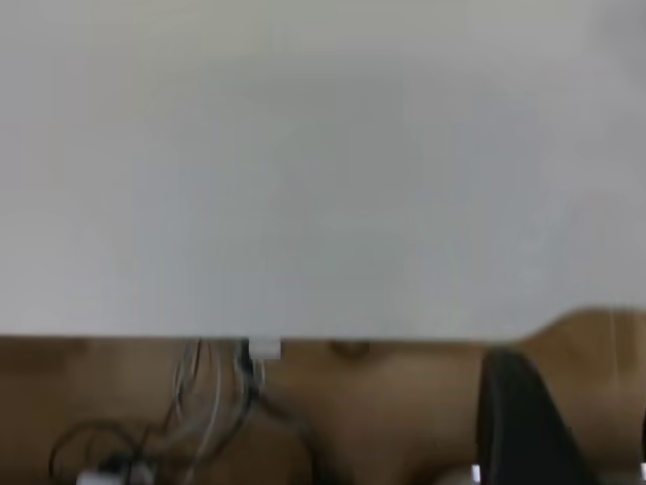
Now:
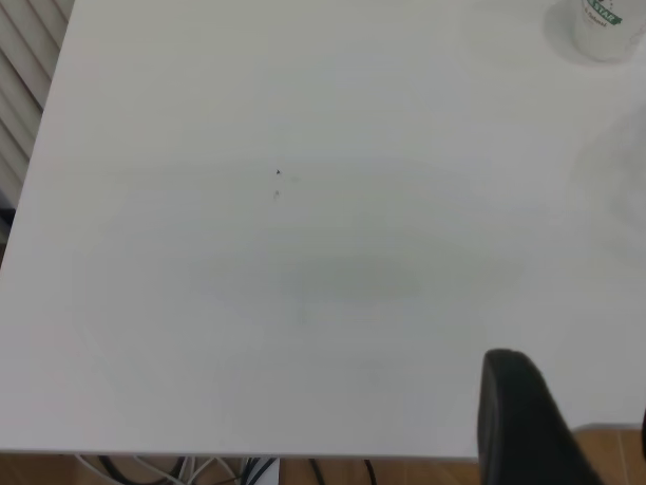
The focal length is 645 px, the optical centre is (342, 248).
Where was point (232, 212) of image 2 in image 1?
[217, 83]
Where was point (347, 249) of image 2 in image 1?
[343, 125]
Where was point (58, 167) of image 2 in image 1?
[22, 30]
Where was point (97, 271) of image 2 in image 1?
[79, 150]
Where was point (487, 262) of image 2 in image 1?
[491, 137]
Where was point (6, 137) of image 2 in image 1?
out of view
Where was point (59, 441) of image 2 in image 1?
[64, 325]
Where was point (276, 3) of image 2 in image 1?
out of view
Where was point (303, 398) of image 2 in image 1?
[301, 282]
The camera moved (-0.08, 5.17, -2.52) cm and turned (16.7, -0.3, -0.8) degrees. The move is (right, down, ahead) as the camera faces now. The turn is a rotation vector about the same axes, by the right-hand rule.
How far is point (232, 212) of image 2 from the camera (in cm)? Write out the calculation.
In image 1: (217, 83)
Lens distortion: small
Without the rotation = (217, 83) rotated by (-16.7, 0.3, 0.8) degrees = (225, 273)
Disparity in y = 273 - 212 = 61 px
Pixels from centre = 273 - 248 = 25 px
Depth = (focal length * move down - pixels from centre * move ahead) / disparity = (645 * 5.17 - 25 * (-2.52)) / 61 = (3334.65 - (-63)) / 61 = 3397.65 / 61 = 55.7 cm
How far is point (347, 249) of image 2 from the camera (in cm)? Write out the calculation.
In image 1: (343, 125)
Lens distortion: small
Without the rotation = (343, 125) rotated by (-16.7, 0.3, 0.8) degrees = (347, 315)
Disparity in y = 315 - 249 = 66 px
Pixels from centre = 315 - 248 = 67 px
Depth = (focal length * move down - pixels from centre * move ahead) / disparity = (645 * 5.17 - 67 * (-2.52)) / 66 = (3334.65 - (-168.84)) / 66 = 3503.49 / 66 = 53.1 cm
